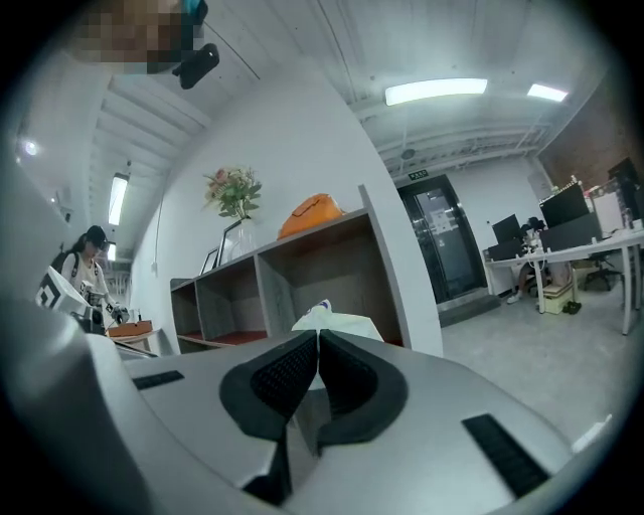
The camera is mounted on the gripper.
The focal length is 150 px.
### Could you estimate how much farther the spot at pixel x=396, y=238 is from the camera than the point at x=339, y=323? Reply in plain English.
Something like 23.2cm.

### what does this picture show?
a wide-angle view from a gripper in an office-like room, facing a shelf unit with flowers on top, with desks off to the right.

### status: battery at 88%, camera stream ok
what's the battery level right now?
the battery is at 88%.

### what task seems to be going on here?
it looks like the gripper is picking up or handling a pale, soft-looking item in front of the shelf.

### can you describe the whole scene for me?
it's a fisheye view of a bright indoor room with white walls, ceiling lights and a gripper with black fingers in the foreground. a grey shelf unit in the middle has flowers in a vase and an orange item on top, and there's a pale, crumpled-looking item just past the gripper. desks with monitors are on the right, and someone in a dark cap is standing on the left.

